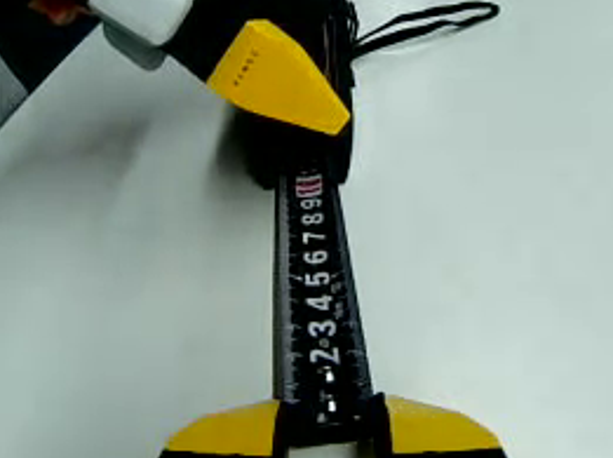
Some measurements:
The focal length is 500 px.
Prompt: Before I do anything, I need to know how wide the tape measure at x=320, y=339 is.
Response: About 2.4cm across.

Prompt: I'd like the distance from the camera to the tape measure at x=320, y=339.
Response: It's about 13.3cm away.

